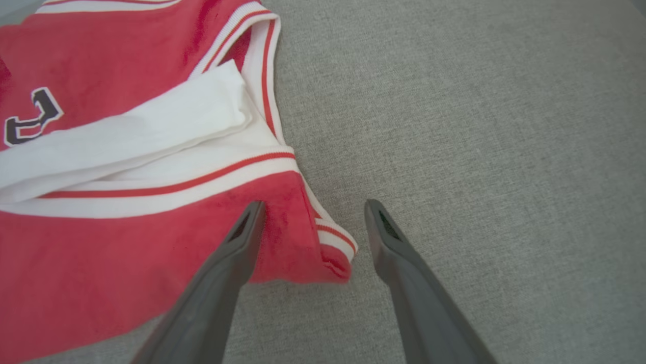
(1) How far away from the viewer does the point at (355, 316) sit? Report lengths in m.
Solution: It's roughly 0.12 m from the lens.
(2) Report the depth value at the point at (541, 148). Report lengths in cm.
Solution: It's 13 cm away.
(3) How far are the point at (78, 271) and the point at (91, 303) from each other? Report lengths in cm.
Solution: My estimate is 2 cm.
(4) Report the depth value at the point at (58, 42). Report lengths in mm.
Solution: 158 mm, roughly.
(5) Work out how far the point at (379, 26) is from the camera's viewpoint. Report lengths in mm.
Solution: I'd estimate 166 mm.
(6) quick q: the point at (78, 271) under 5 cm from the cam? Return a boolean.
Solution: False
